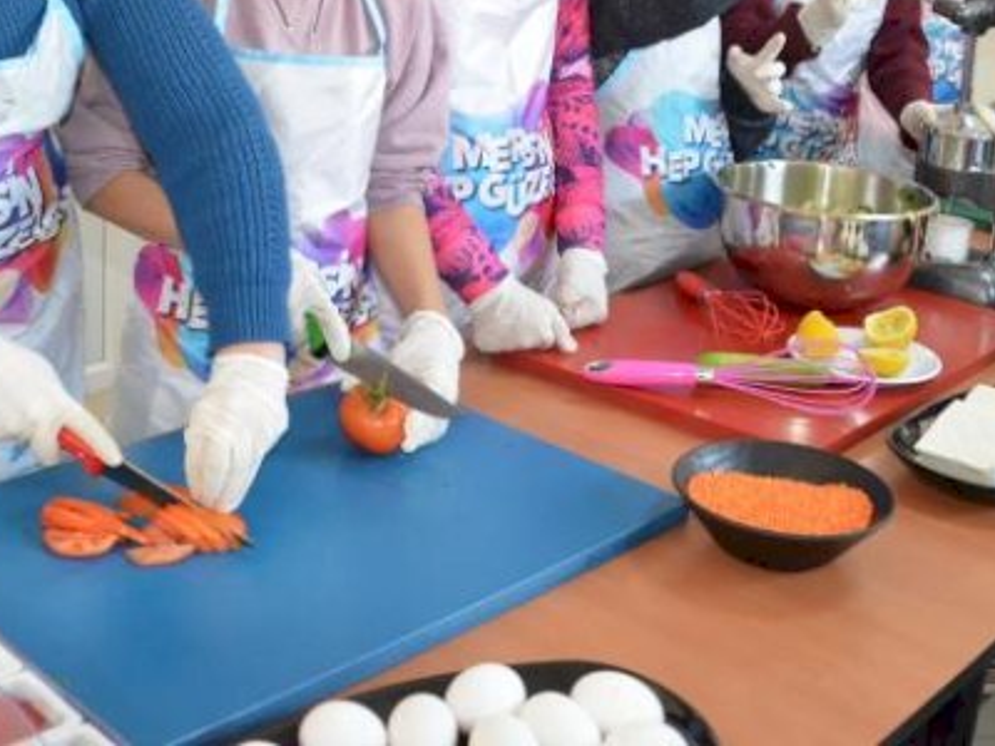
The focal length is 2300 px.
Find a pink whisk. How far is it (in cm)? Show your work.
Pixel: (752, 379)
Endpoints: (583, 369), (876, 389)
Span in pixels = sqrt((876 - 583)^2 + (389 - 369)^2) = 294 px
Actual span ≈ 24.0 cm
Depth = focal length * actual span / span in pixels = 2300 * 24.0 / 294 = 187.8 cm
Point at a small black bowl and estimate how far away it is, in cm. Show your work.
Pixel: (784, 468)
Endpoints: (672, 478), (889, 518)
Span in pixels = sqrt((889 - 672)^2 + (518 - 478)^2) = 221 px
Actual span ≈ 16.0 cm
Depth = focal length * actual span / span in pixels = 2300 * 16.0 / 221 = 166.5 cm
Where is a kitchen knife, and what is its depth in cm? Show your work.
Pixel: (123, 473)
Endpoints: (58, 438), (249, 543)
Span in pixels = sqrt((249 - 58)^2 + (543 - 438)^2) = 218 px
Actual span ≈ 15.6 cm
Depth = focal length * actual span / span in pixels = 2300 * 15.6 / 218 = 164.6 cm
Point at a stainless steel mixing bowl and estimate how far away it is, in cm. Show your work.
Pixel: (822, 230)
Endpoints: (720, 217), (921, 244)
Span in pixels = sqrt((921 - 720)^2 + (244 - 217)^2) = 203 px
Actual span ≈ 17.9 cm
Depth = focal length * actual span / span in pixels = 2300 * 17.9 / 203 = 202.8 cm
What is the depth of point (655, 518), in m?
1.653
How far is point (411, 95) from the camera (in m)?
2.085
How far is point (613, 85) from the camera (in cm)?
237.7
